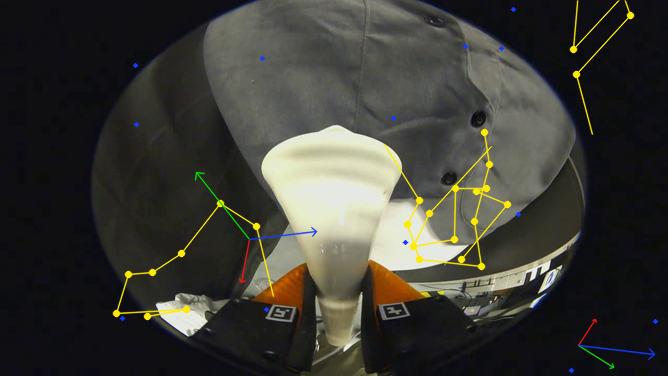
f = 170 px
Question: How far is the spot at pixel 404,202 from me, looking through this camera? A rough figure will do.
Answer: Approximately 18 centimetres.

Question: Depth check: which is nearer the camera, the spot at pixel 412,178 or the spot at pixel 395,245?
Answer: The spot at pixel 412,178.

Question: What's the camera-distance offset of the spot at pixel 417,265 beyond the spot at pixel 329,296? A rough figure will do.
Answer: Approximately 14 centimetres.

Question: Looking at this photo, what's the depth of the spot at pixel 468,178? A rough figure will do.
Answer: Approximately 12 centimetres.

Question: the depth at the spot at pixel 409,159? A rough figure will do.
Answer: Approximately 13 centimetres.

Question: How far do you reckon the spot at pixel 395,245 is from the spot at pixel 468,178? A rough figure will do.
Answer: Approximately 14 centimetres.

